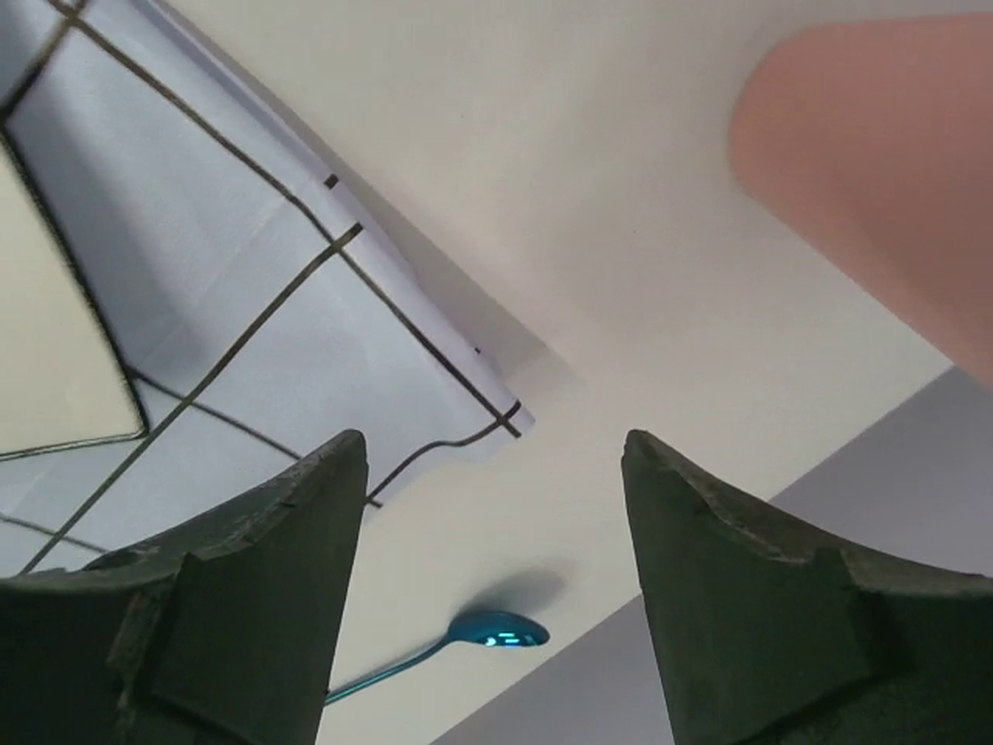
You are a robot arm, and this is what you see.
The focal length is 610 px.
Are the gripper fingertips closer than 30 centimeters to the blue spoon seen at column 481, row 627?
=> yep
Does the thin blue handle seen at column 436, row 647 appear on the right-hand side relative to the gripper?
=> nope
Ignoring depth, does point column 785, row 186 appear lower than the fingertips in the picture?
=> Nope.
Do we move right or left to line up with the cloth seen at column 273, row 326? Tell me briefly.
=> Left, I think.
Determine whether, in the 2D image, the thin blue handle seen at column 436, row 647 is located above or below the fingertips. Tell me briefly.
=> In the 2D image, the thin blue handle seen at column 436, row 647 is below the fingertips.
